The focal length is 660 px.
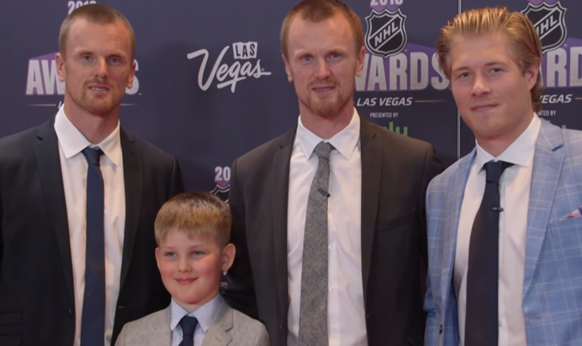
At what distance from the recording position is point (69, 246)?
8.50 ft

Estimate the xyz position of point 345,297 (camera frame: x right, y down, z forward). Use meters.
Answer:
(0.21, 0.48, 2.53)

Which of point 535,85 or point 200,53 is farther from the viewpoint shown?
point 200,53

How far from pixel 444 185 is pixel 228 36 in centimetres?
140

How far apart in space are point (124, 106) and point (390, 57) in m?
1.37

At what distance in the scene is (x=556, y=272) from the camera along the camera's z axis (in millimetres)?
2129

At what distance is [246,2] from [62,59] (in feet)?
3.25

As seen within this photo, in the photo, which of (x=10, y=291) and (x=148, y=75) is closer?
(x=10, y=291)

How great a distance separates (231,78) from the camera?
3343 mm

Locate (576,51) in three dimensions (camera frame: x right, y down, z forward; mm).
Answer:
(1339, -568, 3106)

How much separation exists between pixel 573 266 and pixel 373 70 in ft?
4.82

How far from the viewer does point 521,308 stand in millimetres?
2188

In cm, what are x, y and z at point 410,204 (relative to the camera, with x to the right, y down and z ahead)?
(48, 12, 266)

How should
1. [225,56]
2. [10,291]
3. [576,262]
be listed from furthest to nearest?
[225,56] > [10,291] > [576,262]

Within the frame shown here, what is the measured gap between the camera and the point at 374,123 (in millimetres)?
3276

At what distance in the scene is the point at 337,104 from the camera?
263cm

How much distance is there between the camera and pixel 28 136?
2715 millimetres

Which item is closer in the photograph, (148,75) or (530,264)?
(530,264)

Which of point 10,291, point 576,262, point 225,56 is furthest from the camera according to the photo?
point 225,56

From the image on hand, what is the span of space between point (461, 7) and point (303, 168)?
3.87 feet

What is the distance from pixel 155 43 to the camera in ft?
11.0

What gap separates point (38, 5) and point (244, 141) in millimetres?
1282

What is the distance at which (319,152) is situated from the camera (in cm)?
267
